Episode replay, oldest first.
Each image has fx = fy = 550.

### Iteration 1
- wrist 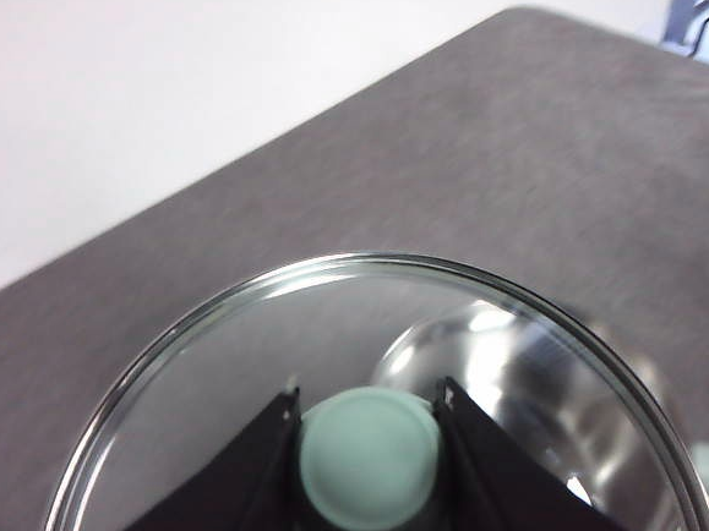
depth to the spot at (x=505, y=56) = 0.778 m

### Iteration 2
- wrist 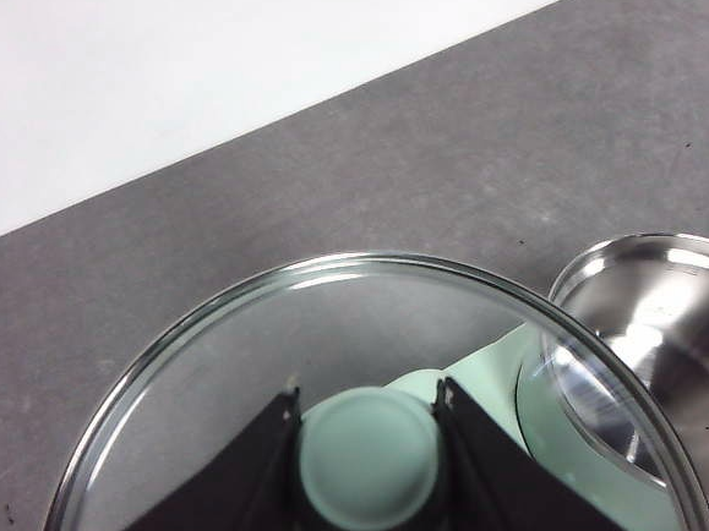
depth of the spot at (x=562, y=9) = 0.732 m
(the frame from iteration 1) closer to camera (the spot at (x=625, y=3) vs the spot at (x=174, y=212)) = The spot at (x=174, y=212)

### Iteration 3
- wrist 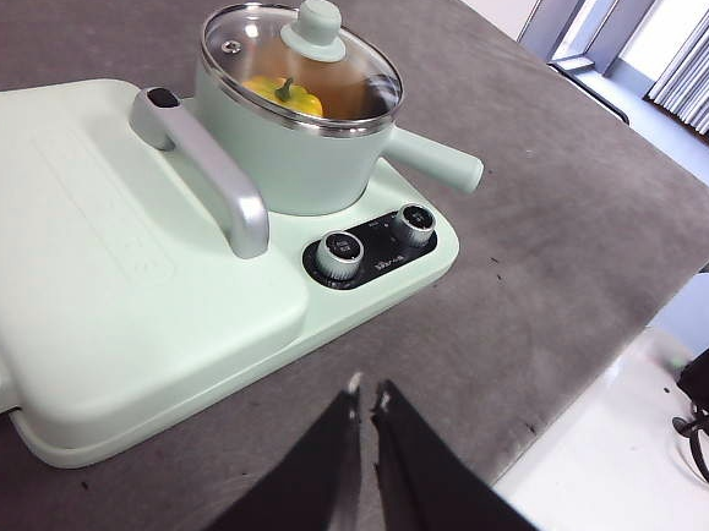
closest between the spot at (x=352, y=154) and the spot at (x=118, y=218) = The spot at (x=118, y=218)
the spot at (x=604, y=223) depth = 0.678 m
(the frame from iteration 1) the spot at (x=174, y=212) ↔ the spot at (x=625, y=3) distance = 1.030 m
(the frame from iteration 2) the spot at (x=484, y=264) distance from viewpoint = 0.496 m
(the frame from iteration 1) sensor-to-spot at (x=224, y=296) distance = 0.169 m
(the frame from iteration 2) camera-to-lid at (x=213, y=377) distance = 0.176 m
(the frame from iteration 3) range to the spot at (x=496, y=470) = 0.404 m
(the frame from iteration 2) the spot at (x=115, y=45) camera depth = 0.493 m
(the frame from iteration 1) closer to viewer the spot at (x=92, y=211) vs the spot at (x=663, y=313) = The spot at (x=663, y=313)
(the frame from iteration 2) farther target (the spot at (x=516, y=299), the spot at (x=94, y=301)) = The spot at (x=94, y=301)
